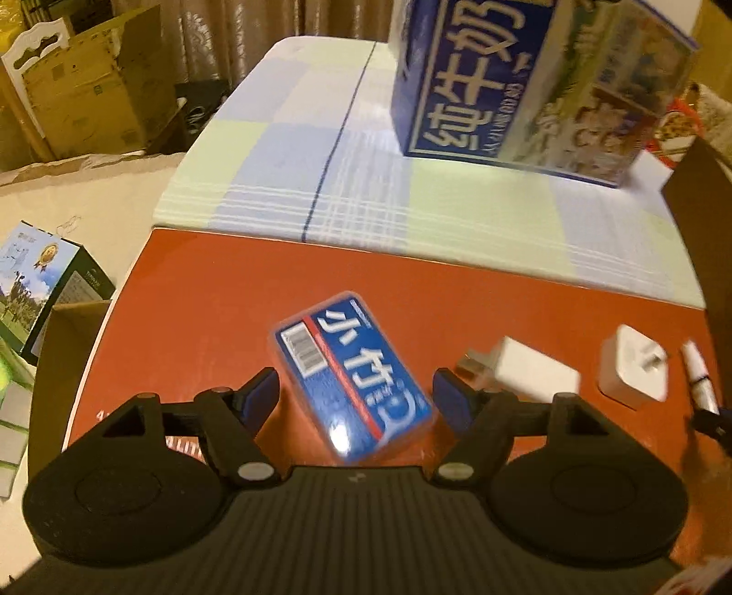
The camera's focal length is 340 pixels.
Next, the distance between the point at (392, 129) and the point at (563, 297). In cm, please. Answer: approx. 23 cm
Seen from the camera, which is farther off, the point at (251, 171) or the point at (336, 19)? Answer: the point at (336, 19)
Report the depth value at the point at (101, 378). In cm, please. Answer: approx. 17 cm
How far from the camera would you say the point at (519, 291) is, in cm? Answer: approx. 23 cm
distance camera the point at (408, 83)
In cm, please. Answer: approx. 25 cm
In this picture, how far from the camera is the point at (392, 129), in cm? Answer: approx. 32 cm
